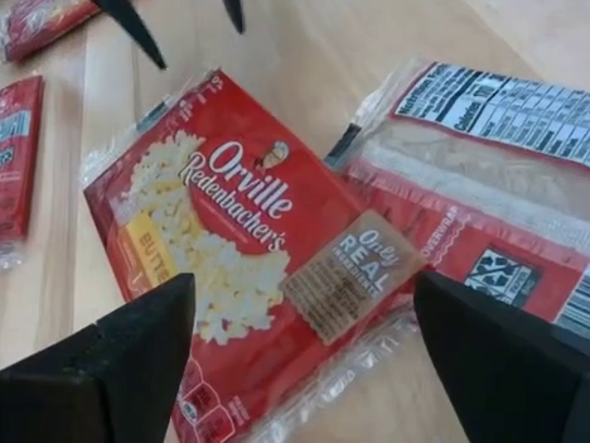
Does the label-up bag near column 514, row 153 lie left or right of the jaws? Right.
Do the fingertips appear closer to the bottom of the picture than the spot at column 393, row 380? No.
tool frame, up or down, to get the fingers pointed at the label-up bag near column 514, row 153 Up.
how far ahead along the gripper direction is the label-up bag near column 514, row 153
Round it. 2 in.
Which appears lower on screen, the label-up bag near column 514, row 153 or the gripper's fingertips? The gripper's fingertips.
